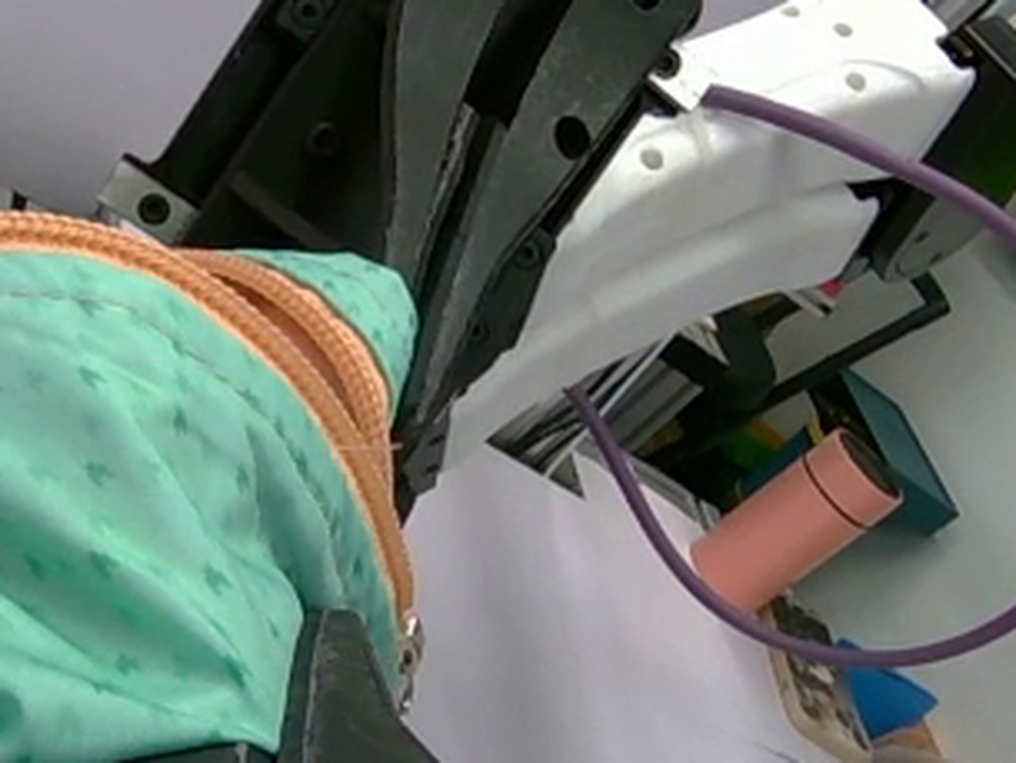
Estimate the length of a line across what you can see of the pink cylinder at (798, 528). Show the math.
True size ≈ 6.2 cm
Edges: (767, 487), (823, 561)
Size in pixels = √((823 - 767)² + (561 - 487)²) = 93 px
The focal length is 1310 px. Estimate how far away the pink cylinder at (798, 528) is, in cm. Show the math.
Depth = focal length × true size / size in pixels = 1310 × 6.2 / 93 = 87.3 cm
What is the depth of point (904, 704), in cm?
242.0
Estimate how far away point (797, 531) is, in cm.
88.1
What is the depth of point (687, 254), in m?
0.46
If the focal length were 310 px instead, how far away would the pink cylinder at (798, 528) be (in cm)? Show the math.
Depth = focal length × true size / size in pixels = 310 × 6.2 / 93 = 20.7 cm
